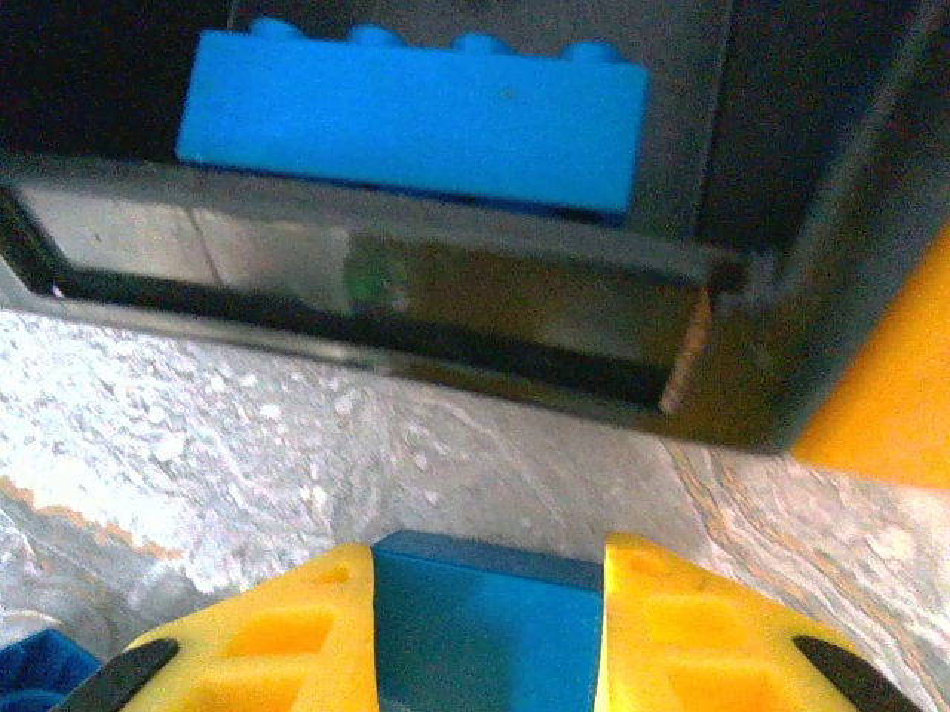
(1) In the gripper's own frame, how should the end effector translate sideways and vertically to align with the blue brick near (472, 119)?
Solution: 0.2 cm left, 6.8 cm up
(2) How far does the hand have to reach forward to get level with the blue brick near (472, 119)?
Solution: approx. 1.3 cm
